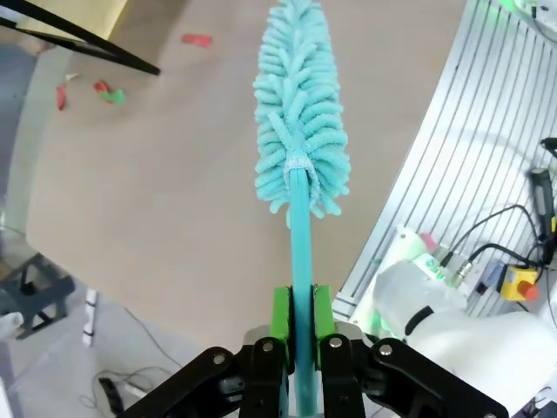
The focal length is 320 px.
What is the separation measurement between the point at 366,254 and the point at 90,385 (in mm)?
2166

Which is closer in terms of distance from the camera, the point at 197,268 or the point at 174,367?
the point at 197,268

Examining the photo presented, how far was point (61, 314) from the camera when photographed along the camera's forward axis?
155.0 centimetres

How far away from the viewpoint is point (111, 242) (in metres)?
0.489

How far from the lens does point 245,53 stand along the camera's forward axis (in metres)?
0.422

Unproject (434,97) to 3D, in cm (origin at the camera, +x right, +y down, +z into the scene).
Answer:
(30.0, -23.0, 54.6)

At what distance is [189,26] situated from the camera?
16.34 inches

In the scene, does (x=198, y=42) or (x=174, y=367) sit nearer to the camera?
(x=198, y=42)

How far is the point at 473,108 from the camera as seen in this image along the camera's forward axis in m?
0.545

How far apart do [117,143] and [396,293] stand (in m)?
0.548

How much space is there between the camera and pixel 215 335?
512mm

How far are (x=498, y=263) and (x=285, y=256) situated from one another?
49.6 cm

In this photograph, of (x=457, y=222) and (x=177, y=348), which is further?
(x=177, y=348)

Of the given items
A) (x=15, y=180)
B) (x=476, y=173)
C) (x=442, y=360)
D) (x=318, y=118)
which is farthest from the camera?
(x=15, y=180)

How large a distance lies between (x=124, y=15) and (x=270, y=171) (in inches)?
11.13

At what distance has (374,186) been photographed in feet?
1.484

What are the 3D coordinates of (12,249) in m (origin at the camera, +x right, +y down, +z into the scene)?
(-1.781, 0.229, 1.527)

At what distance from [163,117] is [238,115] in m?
0.119

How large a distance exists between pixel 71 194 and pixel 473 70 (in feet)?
2.693

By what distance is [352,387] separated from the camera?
3.15 inches

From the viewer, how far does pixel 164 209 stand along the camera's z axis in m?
0.472

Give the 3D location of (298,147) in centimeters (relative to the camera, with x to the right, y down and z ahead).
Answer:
(0.8, -3.5, 16.5)

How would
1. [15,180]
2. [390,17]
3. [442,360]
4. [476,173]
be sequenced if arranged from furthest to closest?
1. [15,180]
2. [476,173]
3. [390,17]
4. [442,360]
